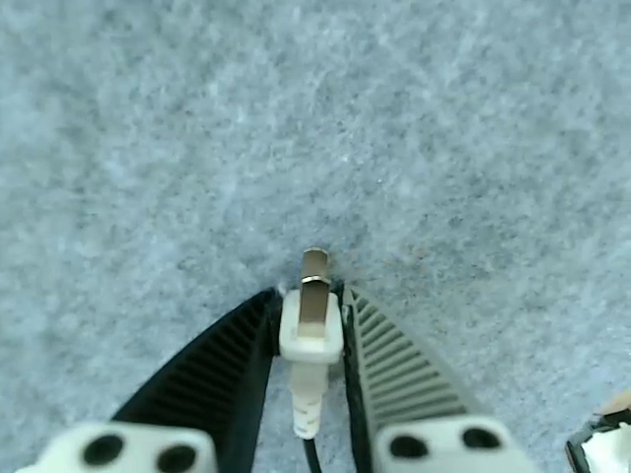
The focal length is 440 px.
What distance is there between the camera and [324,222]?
10.6 centimetres

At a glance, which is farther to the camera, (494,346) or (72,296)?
(494,346)

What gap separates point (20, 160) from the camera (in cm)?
8.1

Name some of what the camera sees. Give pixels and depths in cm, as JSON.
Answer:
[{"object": "white two-prong plug", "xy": [311, 325], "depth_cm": 10.9}]

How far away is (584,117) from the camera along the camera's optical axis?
0.109 metres

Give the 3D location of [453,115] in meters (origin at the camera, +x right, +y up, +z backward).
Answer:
(0.031, 0.027, -0.099)

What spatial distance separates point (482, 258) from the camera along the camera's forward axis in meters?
0.127

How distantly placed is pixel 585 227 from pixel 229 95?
4.25 inches

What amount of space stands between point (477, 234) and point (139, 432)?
0.093m

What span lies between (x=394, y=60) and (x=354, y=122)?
1.4 cm

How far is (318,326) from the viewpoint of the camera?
0.358ft

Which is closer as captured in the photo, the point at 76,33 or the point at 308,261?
the point at 76,33

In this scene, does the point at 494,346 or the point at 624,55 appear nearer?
the point at 624,55

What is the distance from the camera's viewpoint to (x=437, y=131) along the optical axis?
0.101 m

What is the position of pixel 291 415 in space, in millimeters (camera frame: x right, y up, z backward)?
(-8, -59, -147)

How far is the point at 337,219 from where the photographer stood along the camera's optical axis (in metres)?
0.107

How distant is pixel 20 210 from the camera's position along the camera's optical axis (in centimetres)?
8.6

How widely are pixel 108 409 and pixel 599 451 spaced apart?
8.04 inches
